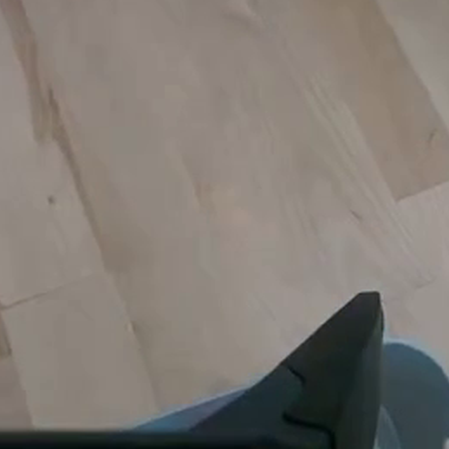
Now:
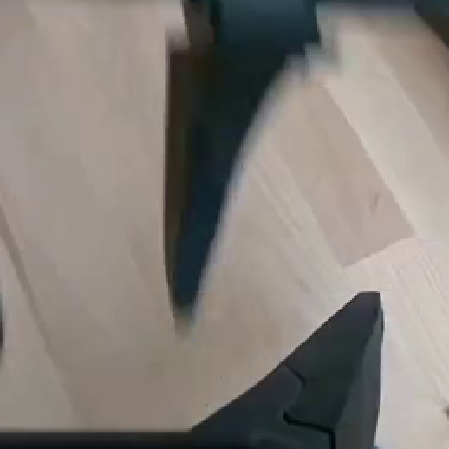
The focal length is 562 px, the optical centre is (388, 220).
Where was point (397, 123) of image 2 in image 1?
out of view
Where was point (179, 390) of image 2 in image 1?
[231, 310]
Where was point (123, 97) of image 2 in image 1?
[182, 19]
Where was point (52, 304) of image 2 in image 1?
[110, 217]
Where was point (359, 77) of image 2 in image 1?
[420, 10]
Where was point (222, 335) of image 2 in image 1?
[275, 259]
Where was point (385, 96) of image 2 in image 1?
[446, 31]
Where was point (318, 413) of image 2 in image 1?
on the gripper
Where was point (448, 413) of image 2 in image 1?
out of view
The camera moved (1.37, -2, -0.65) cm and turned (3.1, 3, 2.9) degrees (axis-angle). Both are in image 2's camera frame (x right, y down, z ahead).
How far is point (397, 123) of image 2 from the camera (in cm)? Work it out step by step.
In image 1: out of view, so can't triangulate
Depth by eye ≈ 35.7 cm
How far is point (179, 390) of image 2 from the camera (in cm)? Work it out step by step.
In image 1: (231, 310)
Lens distortion: small
Corrected for the turn = (231, 310) rotated by (-3.1, -3, -2.9) degrees = (203, 352)
Parallax in y = 352 − 390 = -38 px
Pixels from centre = 352 − 220 = 132 px
Depth = (focal length × move down − pixels from centre × move ahead) / parallax = (562 × (-2) − 132 × (-0.65)) / (-38) = (-1124 − (-85.8)) / (-38) = -1038.2 / (-38) = 27.3 cm
